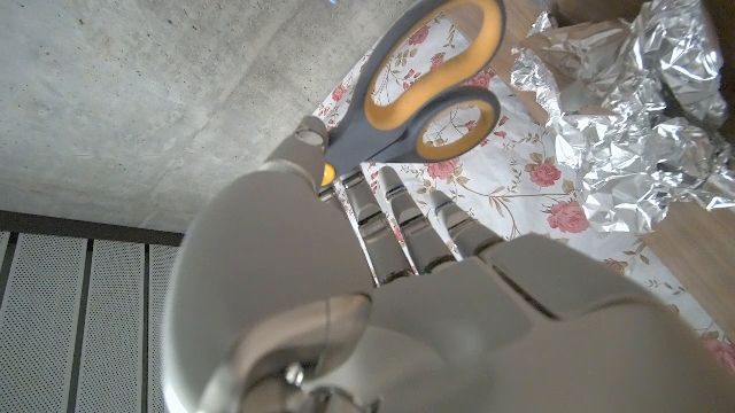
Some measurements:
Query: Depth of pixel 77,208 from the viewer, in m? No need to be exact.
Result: 1.05 metres
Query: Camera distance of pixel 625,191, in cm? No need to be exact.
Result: 26 centimetres
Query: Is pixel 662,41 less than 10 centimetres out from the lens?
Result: no
